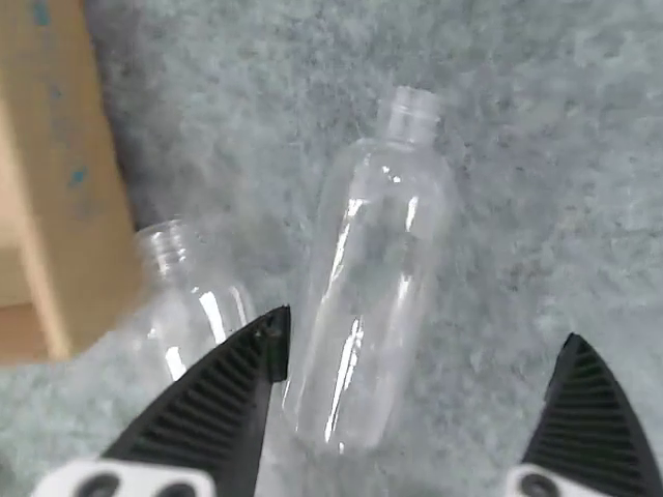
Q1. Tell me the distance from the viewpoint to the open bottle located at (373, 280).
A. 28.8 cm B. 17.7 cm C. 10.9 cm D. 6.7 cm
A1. B.

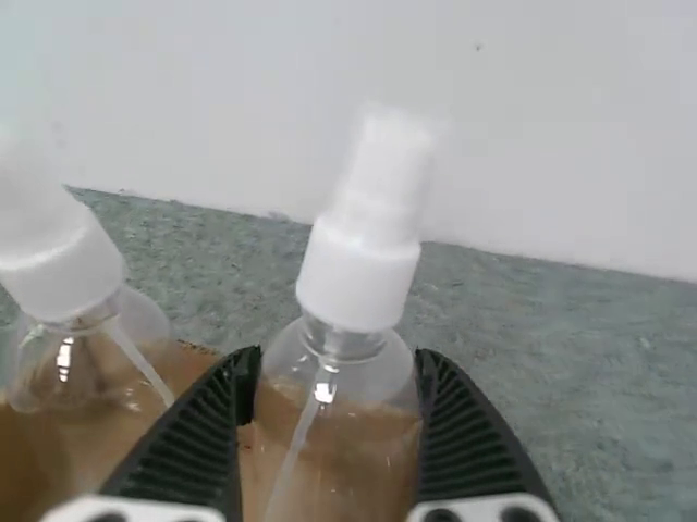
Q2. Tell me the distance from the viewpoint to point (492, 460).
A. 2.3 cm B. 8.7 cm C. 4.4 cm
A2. B.

